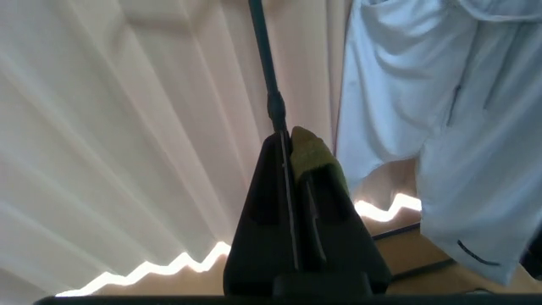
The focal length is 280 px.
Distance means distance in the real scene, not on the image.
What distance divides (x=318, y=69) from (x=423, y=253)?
80.0 centimetres

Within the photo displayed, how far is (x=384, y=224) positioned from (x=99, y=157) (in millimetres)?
1025

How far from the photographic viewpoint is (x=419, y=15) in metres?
0.53

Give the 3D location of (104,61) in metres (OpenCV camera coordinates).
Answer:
(-0.332, -0.186, 0.561)

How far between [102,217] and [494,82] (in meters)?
1.09

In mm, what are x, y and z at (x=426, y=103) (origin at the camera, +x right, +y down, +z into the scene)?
(387, -119, 664)

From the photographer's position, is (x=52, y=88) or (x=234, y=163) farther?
(x=234, y=163)

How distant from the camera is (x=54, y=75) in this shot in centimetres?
56.2

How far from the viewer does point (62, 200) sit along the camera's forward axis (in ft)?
2.61

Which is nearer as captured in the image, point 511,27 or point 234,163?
point 511,27

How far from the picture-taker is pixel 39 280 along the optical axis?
3.382 ft

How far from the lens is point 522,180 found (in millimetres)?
567

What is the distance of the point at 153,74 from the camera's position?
0.60 metres

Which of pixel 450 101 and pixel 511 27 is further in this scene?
pixel 450 101

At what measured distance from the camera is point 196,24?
54.2 cm

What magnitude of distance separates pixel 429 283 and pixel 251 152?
77.0cm

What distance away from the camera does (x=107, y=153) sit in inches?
28.41

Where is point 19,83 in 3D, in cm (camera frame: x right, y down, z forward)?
(-50.3, -14.0, 55.7)

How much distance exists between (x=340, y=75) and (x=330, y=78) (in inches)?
0.95

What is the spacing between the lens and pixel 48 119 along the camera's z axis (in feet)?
2.03

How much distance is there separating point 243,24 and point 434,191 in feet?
2.04
